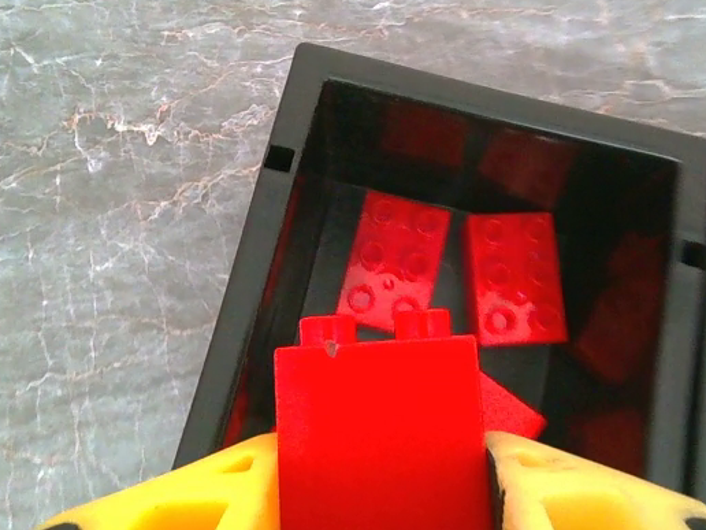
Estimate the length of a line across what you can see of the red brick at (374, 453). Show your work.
Real size ≈ 3.1 cm
Opposite edges: (278, 457), (484, 449)
Size in the image = √((484 - 278)² + (457 - 449)²) = 206 px
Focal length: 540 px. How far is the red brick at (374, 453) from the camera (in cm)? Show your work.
Depth = focal length · real size / size in the image = 540 · 3.1 / 206 = 8.1 cm
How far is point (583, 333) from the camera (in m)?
0.185
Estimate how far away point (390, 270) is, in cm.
19.2
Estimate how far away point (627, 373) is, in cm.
15.0
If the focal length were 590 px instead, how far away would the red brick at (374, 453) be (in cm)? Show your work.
Depth = focal length · real size / size in the image = 590 · 3.1 / 206 = 8.9 cm
